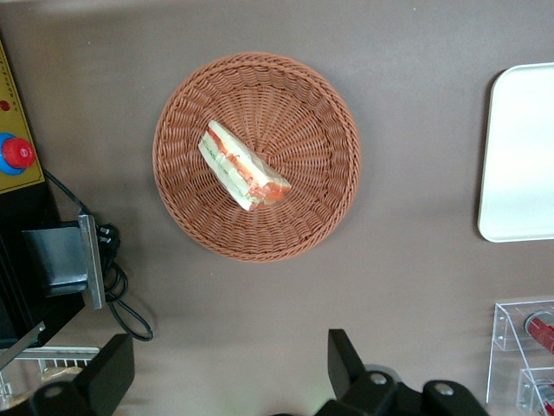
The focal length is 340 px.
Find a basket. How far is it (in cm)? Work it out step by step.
Position in the image: (299, 230)
Edges: (152, 156), (360, 156)
Apparent size = 360 − 152 = 208 px
Real size ≈ 29.2 cm
Depth = focal length × real size / apparent size = 340 × 29.2 / 208 = 47.7 cm
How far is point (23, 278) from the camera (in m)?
0.48
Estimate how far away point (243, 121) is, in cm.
49.4
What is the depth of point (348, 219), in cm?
55.0
